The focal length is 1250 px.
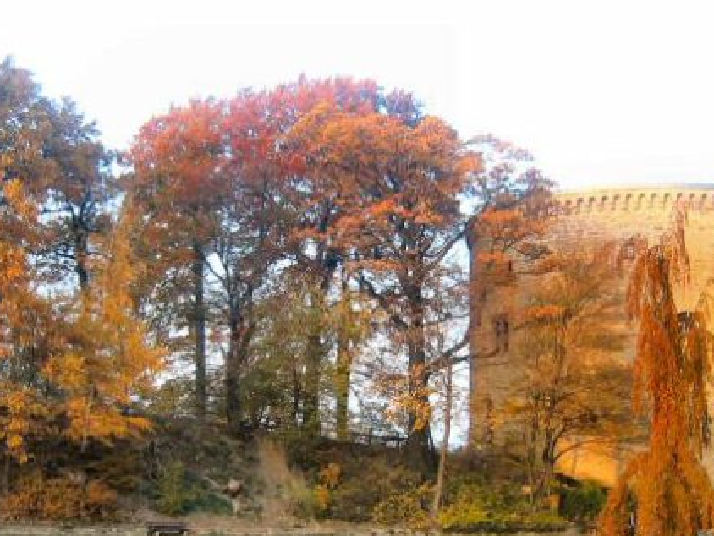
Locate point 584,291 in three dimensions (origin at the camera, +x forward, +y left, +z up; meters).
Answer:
(37.23, -6.83, -0.71)

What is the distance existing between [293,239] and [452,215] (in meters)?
5.08

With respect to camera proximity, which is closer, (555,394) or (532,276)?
(555,394)

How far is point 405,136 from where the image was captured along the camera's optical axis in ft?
125

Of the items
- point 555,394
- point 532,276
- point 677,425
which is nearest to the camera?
point 677,425

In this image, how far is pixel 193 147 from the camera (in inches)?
1583

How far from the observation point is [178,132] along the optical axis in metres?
40.4

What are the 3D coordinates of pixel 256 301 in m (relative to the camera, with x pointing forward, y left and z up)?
(39.40, 3.16, -1.07)

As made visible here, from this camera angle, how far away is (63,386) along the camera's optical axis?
102 feet

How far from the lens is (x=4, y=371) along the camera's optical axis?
114 ft

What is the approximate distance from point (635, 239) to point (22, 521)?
666 inches

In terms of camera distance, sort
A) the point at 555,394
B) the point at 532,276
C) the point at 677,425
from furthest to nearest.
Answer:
1. the point at 532,276
2. the point at 555,394
3. the point at 677,425

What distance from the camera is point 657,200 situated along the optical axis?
4518cm

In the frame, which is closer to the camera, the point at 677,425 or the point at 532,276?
the point at 677,425

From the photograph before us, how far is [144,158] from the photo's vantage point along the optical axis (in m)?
40.4

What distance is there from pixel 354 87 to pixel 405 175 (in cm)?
548

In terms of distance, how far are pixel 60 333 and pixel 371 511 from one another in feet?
35.9

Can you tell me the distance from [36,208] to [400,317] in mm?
12226

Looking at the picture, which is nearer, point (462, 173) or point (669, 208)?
point (462, 173)

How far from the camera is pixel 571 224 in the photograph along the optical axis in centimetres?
4557

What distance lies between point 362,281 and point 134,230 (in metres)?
7.30

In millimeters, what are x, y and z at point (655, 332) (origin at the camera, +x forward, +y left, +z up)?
(29800, -7205, -1546)

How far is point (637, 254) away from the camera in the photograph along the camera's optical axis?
31245 mm
